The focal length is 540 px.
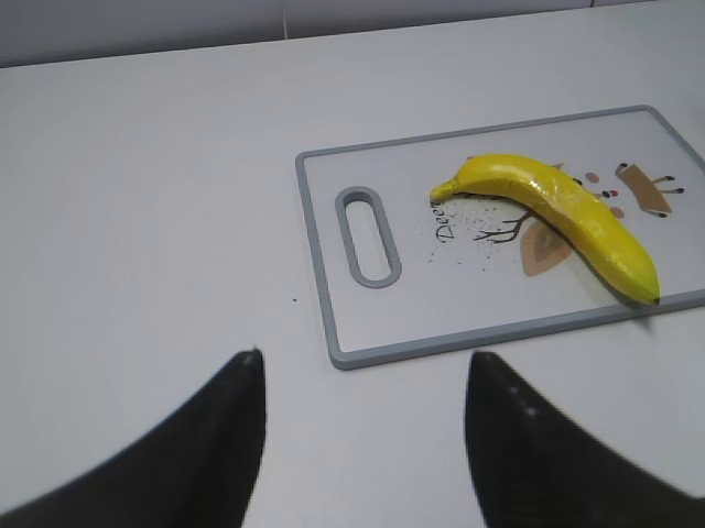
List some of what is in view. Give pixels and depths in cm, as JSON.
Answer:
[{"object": "board", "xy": [332, 265], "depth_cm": 42.7}]

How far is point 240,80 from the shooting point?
0.606m

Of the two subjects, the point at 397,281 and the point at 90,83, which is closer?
the point at 397,281

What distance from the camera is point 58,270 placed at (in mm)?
439

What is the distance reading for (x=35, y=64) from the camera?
0.663 m

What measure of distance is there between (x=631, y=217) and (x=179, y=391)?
375 millimetres

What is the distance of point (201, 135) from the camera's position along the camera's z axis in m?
0.545

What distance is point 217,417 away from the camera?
8.8 centimetres

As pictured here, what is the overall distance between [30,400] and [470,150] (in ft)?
1.335

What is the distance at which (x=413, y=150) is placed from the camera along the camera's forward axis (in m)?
0.513

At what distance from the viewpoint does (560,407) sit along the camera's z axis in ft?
1.155

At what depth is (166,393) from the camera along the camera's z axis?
36.8cm

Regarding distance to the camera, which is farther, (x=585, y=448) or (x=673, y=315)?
(x=673, y=315)

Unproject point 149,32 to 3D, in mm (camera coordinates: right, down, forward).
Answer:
(-247, -260, 656)

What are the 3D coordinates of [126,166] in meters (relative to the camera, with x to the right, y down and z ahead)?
(-0.218, -0.078, 0.518)

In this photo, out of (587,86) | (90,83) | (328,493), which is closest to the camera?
(328,493)

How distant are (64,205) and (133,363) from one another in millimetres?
191

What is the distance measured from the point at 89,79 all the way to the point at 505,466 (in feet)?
2.157
